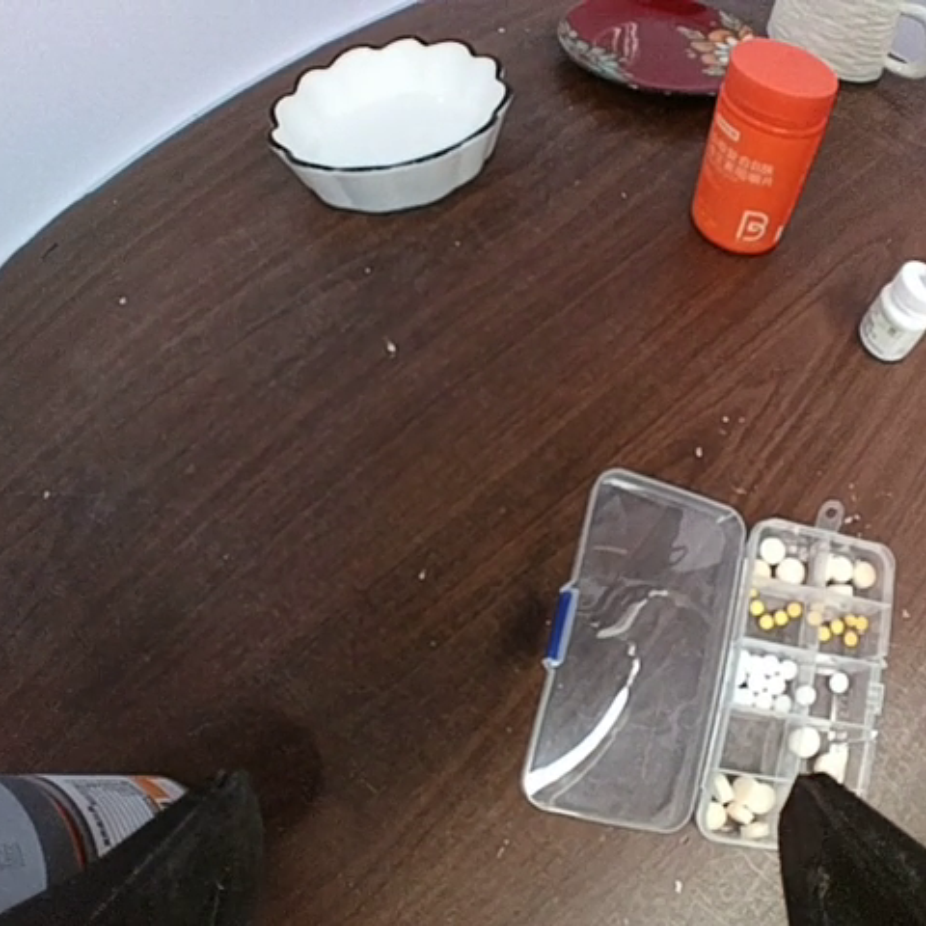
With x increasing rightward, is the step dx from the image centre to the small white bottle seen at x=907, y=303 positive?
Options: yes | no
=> yes
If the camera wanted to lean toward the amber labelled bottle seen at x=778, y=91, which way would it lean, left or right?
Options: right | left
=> right
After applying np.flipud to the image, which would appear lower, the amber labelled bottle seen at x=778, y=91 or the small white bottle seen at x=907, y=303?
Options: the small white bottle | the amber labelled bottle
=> the amber labelled bottle
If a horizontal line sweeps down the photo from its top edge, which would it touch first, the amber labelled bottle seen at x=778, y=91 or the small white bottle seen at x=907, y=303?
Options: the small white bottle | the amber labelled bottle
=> the amber labelled bottle
